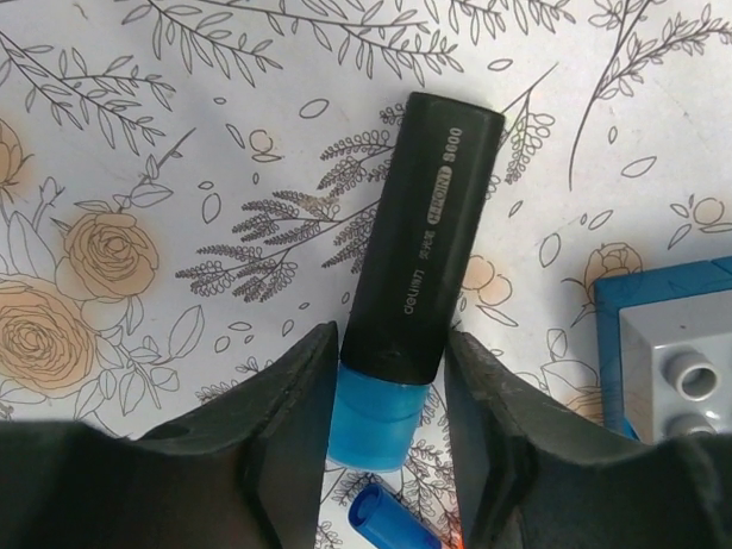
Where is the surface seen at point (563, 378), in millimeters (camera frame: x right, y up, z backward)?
(60, -31, -151)

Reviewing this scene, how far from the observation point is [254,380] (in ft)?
0.343

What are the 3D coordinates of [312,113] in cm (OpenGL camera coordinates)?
(-1.3, 4.1, -13.2)

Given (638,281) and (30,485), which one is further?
(638,281)

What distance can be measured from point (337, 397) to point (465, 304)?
45 millimetres

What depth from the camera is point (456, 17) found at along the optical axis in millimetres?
120

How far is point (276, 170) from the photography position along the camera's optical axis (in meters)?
0.138

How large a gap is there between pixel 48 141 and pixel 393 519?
149 millimetres

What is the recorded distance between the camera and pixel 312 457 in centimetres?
9.3

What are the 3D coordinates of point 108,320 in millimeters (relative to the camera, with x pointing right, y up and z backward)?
(-77, -14, -160)

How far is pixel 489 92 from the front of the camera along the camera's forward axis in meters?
0.125

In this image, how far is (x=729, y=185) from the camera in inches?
4.98

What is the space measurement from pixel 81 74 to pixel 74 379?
0.093 metres

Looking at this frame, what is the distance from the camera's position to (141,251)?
0.494 ft

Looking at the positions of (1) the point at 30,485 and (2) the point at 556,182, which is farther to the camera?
(2) the point at 556,182

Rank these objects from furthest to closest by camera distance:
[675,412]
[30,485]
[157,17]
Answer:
[157,17] → [675,412] → [30,485]

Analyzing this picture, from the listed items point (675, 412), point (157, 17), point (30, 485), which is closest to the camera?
point (30, 485)

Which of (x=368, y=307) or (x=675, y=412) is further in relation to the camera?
(x=368, y=307)

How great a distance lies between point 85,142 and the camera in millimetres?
141

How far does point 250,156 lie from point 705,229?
0.123 meters

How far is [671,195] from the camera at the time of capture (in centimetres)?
12.9

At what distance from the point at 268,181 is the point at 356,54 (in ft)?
0.131
